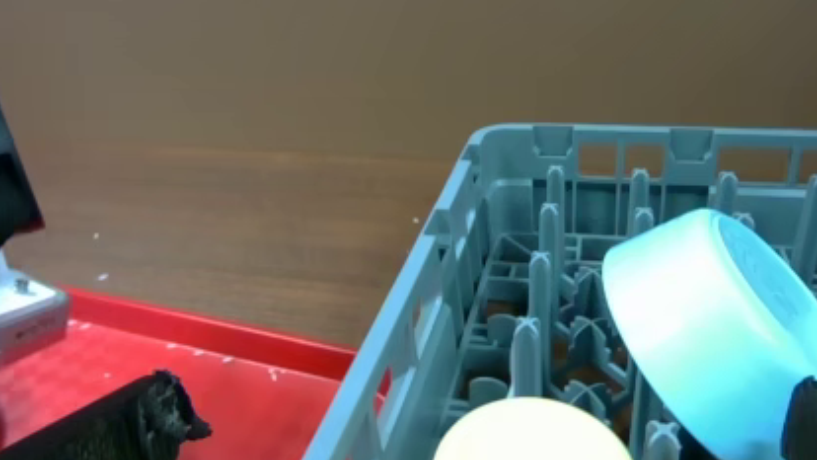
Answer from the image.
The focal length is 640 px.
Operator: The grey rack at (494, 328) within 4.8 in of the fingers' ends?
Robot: No.
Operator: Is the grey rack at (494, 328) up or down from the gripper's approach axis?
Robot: Down.
